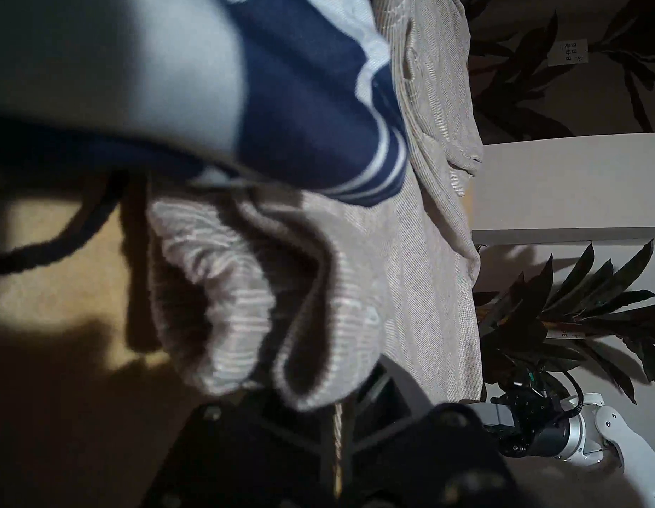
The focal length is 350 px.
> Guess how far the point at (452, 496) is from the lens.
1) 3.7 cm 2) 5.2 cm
2) 5.2 cm
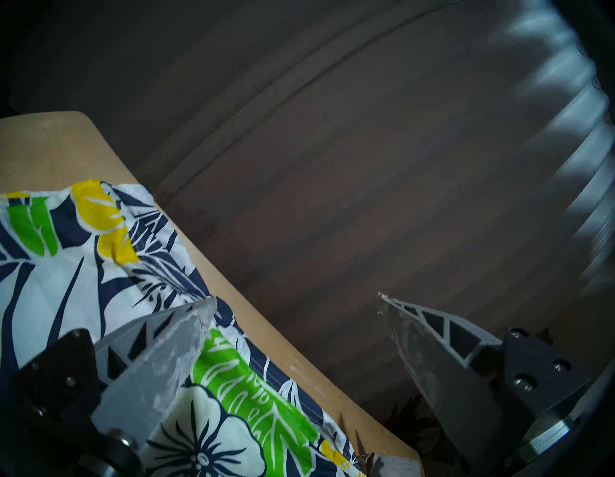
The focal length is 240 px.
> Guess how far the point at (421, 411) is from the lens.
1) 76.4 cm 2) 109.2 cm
2) 109.2 cm
